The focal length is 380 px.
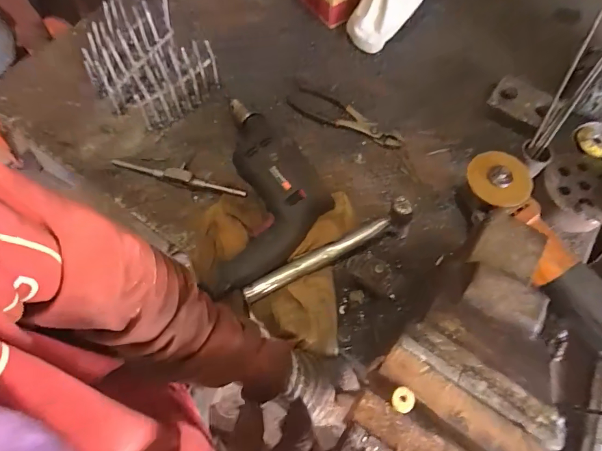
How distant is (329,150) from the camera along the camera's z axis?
23.78 inches

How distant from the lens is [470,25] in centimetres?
70.7

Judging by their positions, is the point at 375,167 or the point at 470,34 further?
the point at 470,34

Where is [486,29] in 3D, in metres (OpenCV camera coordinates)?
(0.347, -0.366, 0.715)

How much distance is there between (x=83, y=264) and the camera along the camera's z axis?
0.315 meters

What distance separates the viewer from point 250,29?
27.91 inches

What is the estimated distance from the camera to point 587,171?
1.727ft

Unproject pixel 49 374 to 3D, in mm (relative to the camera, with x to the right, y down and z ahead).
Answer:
(-155, 92, 236)

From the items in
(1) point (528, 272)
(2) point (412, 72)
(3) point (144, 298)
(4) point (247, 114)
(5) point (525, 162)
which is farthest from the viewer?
(2) point (412, 72)

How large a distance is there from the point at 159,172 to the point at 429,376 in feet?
1.432

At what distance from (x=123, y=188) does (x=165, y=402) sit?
29.8 cm

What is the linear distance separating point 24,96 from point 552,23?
0.930m

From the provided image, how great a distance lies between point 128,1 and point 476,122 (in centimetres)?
64.9

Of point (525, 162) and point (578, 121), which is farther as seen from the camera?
point (578, 121)

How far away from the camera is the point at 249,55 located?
70.3 centimetres

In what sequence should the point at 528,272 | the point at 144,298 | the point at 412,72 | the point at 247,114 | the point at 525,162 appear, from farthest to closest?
the point at 412,72 → the point at 247,114 → the point at 525,162 → the point at 528,272 → the point at 144,298

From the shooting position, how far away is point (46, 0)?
1.304 meters

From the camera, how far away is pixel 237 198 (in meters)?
0.540

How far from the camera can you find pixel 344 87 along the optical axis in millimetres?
653

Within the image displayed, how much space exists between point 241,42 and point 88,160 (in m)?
0.352

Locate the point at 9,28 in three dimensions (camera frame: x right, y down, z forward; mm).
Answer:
(-833, -563, 1091)

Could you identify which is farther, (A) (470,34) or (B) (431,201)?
(A) (470,34)

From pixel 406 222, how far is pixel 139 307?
1.102 feet
